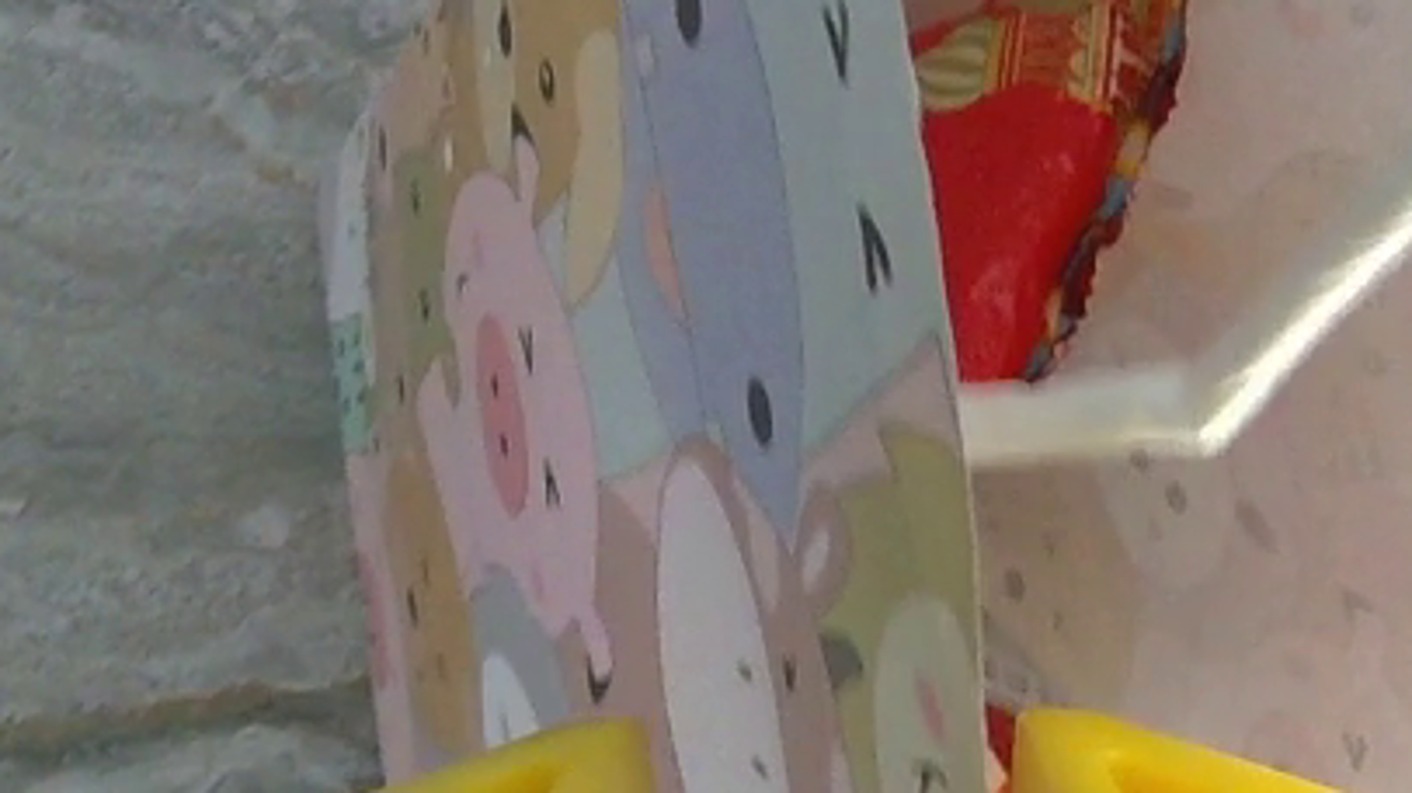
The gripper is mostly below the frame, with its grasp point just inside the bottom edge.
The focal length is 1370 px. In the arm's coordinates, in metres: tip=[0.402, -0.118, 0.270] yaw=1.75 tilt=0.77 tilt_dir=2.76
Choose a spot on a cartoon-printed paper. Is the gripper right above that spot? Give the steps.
Cartoon-printed paper: pixel (745, 478)
Where the gripper would land: (321, 603)
Offset right in the image ≈ 0.003 m
Offset up in the image ≈ 0.022 m
Image right, in the arm's axes = (cos(yaw), sin(yaw)) = (cos(1.75), sin(1.75)) = (-0.178, 0.984)
Image up, in the arm's axes = (-sin(yaw), cos(yaw)) = (-0.984, -0.178)
Move = offset right · image right + offset up · image up = 0.003 · (-0.178, 0.984) + 0.022 · (-0.984, -0.178) = (-0.022, -0.001) m
Target = tip + move = (0.402, -0.118) + (-0.022, -0.001) = (0.380, -0.119) m
Length of the move = √((-0.022)² + (-0.001)²) = 0.022 m
Lined up (within 0.02 m)? 0.022 ≥ 0.02, so no
